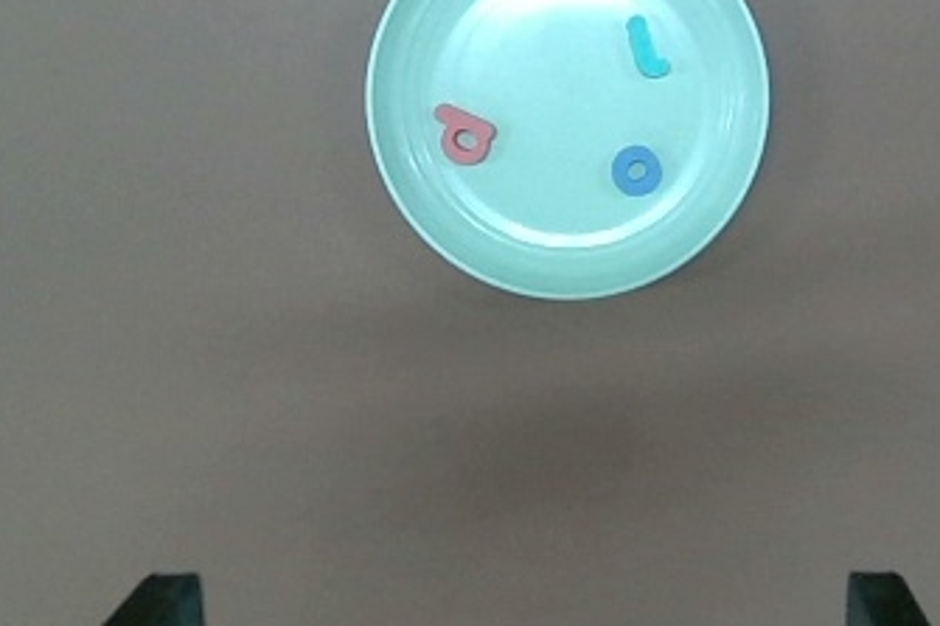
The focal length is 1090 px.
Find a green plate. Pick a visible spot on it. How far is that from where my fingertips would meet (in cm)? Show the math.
Where the fingertips would meet: pixel (529, 597), depth ~ 16.4 cm
Green plate: pixel (537, 18), depth ~ 54.7 cm
Forward = object depth - fingertip depth = 54.7 - 16.4 = 38.3 cm
Right of the fingertips ~ -2.0 cm
Down from the fingertips ~ -14.6 cm
Straight-line distance = sqrt(forward**2 + right**2 + down**2) = sqrt(38.3**2 + (-2.0)**2 + (-14.6)**2) = 41.0 cm
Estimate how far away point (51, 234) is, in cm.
56.4
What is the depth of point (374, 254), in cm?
56.6
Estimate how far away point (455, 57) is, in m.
0.548
